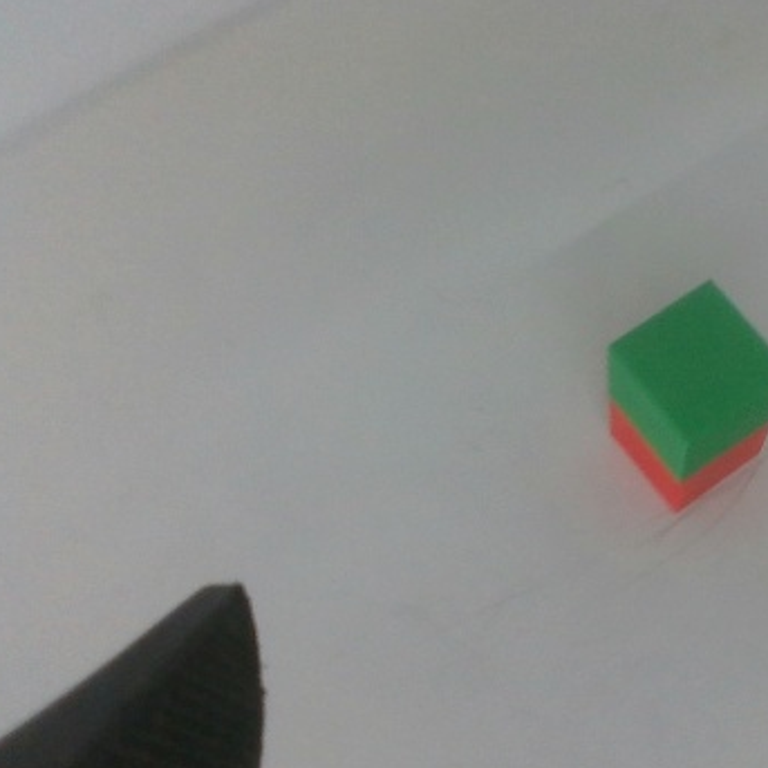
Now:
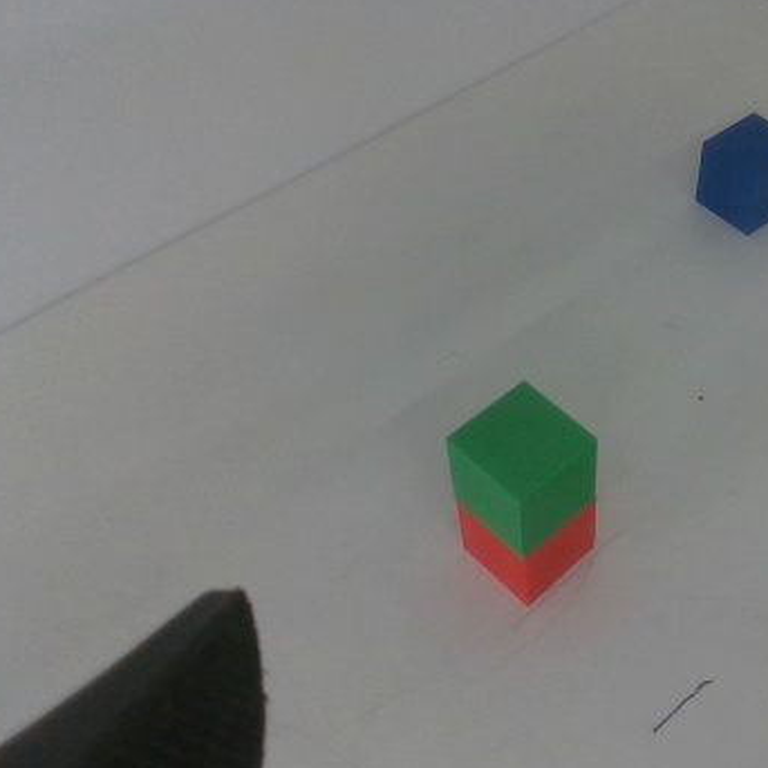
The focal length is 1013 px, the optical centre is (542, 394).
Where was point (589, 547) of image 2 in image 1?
[755, 454]
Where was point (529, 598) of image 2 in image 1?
[679, 505]
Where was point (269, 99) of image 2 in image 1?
out of view
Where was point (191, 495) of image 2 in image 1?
[316, 323]
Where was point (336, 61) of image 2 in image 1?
out of view
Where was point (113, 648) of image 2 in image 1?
[228, 490]
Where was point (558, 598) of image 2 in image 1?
[711, 510]
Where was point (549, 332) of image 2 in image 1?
[743, 161]
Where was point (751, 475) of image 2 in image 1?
out of view
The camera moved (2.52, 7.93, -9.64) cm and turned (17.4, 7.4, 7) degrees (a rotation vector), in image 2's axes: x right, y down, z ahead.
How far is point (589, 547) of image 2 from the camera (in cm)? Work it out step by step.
In image 1: (755, 454)
Lens distortion: small
Corrected for the turn = (755, 454) rotated by (-17.4, -7.4, -7) degrees = (655, 753)
Shift in y = 753 - 547 = 206 px
Pixels from centre = 753 - 394 = 359 px
Depth = (focal length · move down - pixels from centre · move ahead) / shift = (1013 · 7.93 - 359 · (-9.64)) / 206 = (8033.09 - (-3460.76)) / 206 = 11493.85 / 206 = 55.8 cm
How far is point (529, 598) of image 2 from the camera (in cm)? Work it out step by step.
In image 1: (679, 505)
Lens distortion: small
Corrected for the turn = (679, 505) rotated by (-17.4, -7.4, -7) degrees = (586, 823)
Shift in y = 823 - 598 = 225 px
Pixels from centre = 823 - 394 = 429 px
Depth = (focal length · move down - pixels from centre · move ahead) / shift = (1013 · 7.93 - 429 · (-9.64)) / 225 = (8033.09 - (-4135.56)) / 225 = 12168.65 / 225 = 54.1 cm
